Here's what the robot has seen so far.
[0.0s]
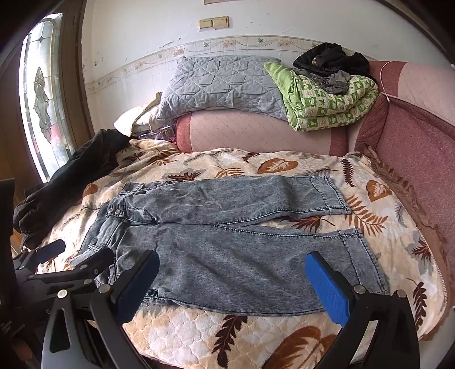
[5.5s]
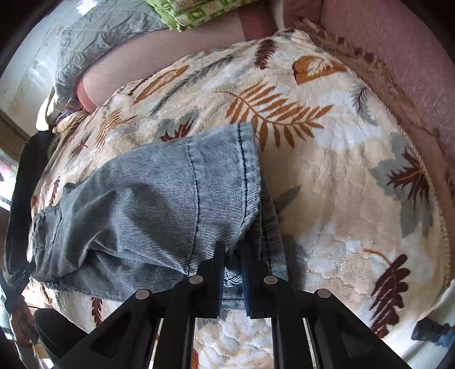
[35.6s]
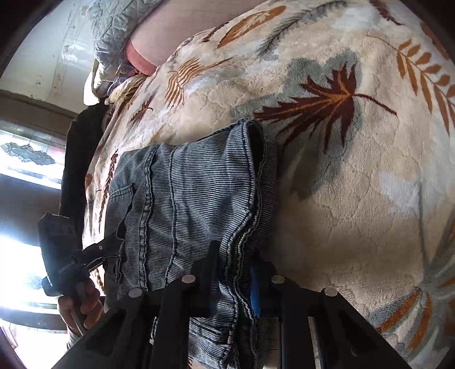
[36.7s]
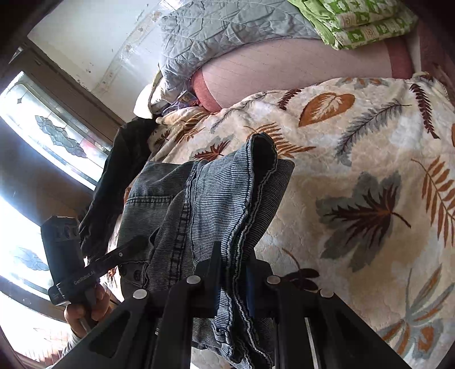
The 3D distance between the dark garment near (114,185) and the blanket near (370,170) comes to 31 in.
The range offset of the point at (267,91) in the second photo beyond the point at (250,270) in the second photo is 6 in.
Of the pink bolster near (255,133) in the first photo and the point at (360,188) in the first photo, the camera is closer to the point at (360,188) in the first photo.
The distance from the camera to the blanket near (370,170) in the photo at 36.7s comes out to 8 in.
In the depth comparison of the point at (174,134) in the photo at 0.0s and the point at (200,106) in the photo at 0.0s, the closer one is the point at (200,106) in the photo at 0.0s.
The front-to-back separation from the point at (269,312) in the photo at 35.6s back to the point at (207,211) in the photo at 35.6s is 2 in.
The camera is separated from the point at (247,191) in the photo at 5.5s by 5 in.
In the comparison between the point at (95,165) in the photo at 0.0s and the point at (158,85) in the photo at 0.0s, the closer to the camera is the point at (95,165) in the photo at 0.0s.
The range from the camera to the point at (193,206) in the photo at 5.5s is 6 in.
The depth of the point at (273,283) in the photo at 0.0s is 10 in.
